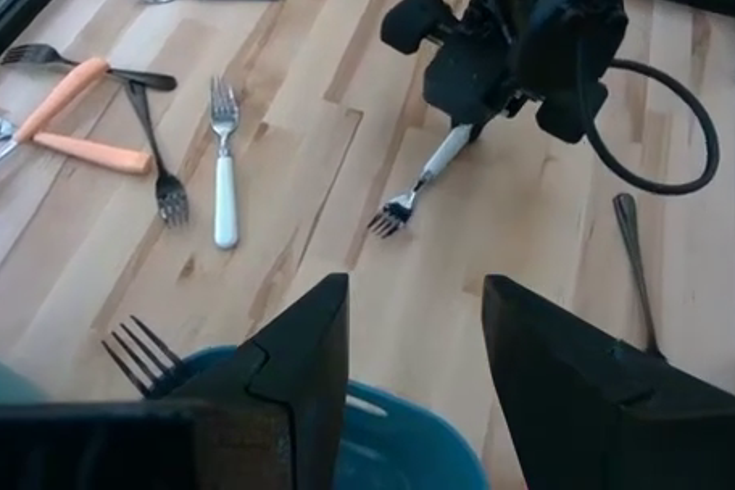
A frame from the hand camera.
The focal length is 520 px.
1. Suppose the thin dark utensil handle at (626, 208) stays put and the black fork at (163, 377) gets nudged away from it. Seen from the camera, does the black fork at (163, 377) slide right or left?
left
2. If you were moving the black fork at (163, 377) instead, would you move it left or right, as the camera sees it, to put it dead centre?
right
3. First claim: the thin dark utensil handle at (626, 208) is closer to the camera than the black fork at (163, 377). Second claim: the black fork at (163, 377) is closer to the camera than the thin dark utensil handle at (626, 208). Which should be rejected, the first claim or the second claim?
the first claim
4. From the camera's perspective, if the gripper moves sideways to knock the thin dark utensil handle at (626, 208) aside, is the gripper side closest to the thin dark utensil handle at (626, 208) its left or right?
right
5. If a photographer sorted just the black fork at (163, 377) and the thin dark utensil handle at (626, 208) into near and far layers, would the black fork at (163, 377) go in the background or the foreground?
the foreground
